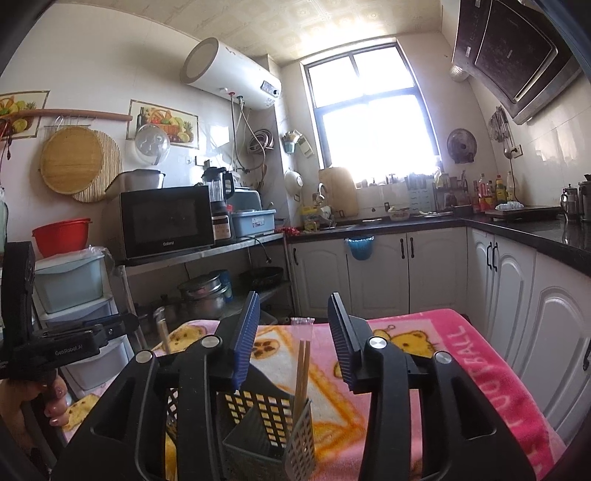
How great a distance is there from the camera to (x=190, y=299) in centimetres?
98.4

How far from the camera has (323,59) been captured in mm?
1950

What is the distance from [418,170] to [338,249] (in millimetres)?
1061

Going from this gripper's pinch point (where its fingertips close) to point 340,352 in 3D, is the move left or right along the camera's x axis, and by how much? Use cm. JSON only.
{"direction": "right", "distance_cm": 1.9}

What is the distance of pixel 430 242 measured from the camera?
1215 millimetres

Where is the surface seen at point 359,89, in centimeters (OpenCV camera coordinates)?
(67.5, -157.7, 186.5)

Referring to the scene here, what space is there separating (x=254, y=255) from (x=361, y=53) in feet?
8.010

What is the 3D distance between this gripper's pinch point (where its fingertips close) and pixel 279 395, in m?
0.126

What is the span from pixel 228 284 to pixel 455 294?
1424mm

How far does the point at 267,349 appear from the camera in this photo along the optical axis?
0.484m

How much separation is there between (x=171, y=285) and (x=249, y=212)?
2.151ft

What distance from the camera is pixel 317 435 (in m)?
0.222

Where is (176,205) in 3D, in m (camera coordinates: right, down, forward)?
(-0.472, -0.153, 0.821)

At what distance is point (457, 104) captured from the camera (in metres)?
1.332

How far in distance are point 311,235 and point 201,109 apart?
1308 mm

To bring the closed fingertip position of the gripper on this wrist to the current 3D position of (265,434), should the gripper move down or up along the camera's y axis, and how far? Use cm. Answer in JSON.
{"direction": "down", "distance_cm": 18.5}

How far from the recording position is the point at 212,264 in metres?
1.503

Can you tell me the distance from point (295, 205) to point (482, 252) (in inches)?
61.94

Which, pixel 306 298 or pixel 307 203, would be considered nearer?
pixel 306 298

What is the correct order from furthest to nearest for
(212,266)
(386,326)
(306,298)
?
(306,298), (212,266), (386,326)

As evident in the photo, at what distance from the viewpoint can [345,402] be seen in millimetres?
281

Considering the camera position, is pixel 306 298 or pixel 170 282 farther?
pixel 306 298

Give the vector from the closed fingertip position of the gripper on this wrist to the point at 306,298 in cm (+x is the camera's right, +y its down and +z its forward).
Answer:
(9.7, 37.8, 155.1)

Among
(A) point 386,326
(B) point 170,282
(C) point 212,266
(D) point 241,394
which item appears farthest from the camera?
(C) point 212,266

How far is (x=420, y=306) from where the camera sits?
1293 millimetres

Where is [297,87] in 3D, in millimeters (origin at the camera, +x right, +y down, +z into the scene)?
(49, -1682, 2043)

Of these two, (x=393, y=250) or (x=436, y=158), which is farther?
(x=436, y=158)
